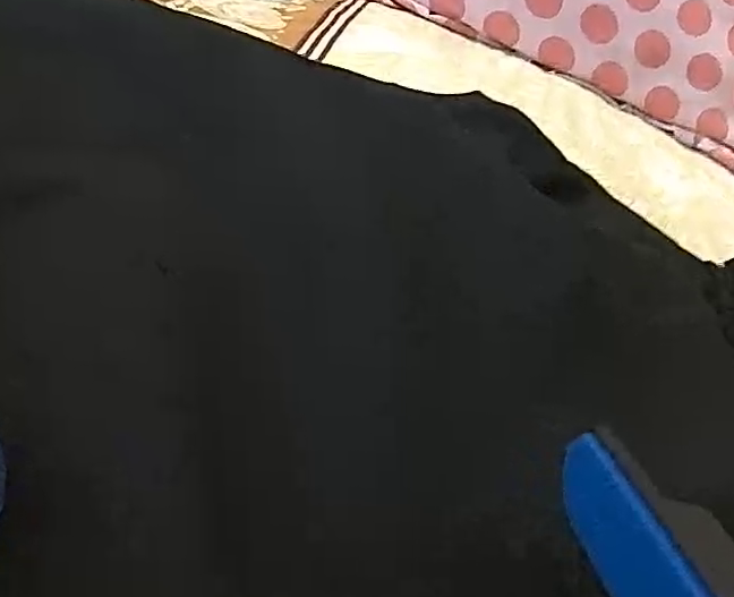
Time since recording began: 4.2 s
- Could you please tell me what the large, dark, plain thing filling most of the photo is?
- A piece of dark fabric
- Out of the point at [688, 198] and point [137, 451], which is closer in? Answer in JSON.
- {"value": "point [137, 451]"}
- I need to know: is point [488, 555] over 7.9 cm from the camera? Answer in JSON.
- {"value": true}
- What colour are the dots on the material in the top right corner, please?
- The dots are a pinkish red.
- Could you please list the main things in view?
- Dark cloth, patterned fabrics, blue gripper finger
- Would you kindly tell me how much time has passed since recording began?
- 4.2 s
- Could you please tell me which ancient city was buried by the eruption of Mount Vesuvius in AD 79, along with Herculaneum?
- Pompeii
